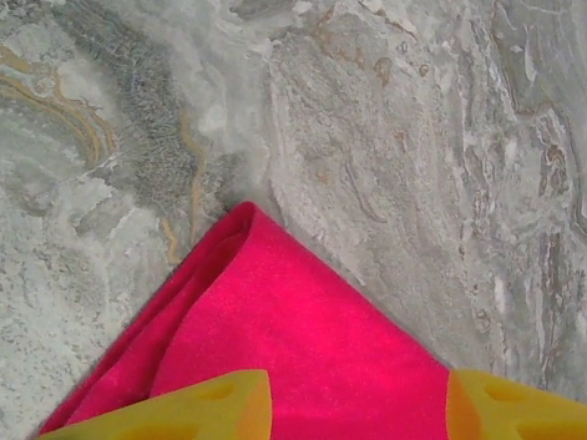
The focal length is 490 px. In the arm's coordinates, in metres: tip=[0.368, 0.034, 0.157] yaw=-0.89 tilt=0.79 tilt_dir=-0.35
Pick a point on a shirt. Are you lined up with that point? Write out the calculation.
Shirt: at (320, 337)
Where the gripper would land, going straight down: (133, 279)
Gap right in the picture ≈ 0.092 m
Gap up in the picture ≈ -0.042 m
Picture right, in the arm's axes = (cos(yaw), sin(yaw)) = (cos(-0.89), sin(-0.89)) = (0.629, -0.777)
Picture up, in the arm's axes = (-sin(yaw), cos(yaw)) = (0.777, 0.629)
Move = gap right · picture right + gap up · picture up = 0.092 · (0.629, -0.777) + (-0.042) · (0.777, 0.629) = (0.025, -0.098) m
New position = tip + move = (0.368, 0.034) + (0.025, -0.098) = (0.393, -0.064) m
Length of the move = √(0.025² + (-0.098)²) = 0.101 m
Lined up (within 0.02 m)? 0.101 ≥ 0.02, so no
